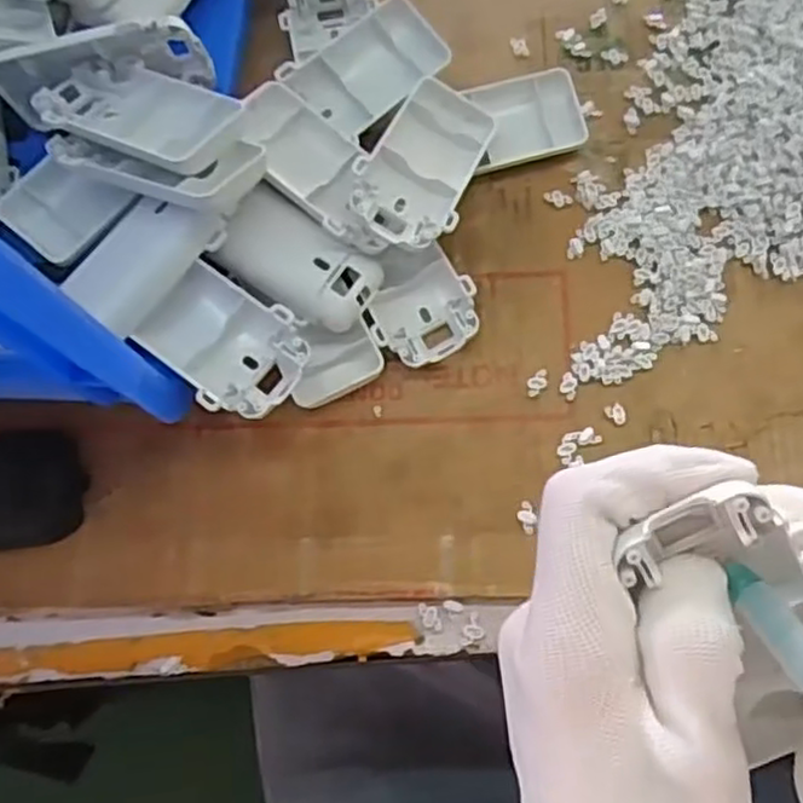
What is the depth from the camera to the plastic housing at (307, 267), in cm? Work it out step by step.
Edges: (231, 218), (363, 311)
True size across the line of sight ~ 7.8 cm
Size in pixels = sqrt((363 - 231)**2 + (311 - 218)**2) = 161 px
Focal length ~ 820 px
Depth = focal length * true size / size in pixels = 820 * 7.8 / 161 = 39.7 cm
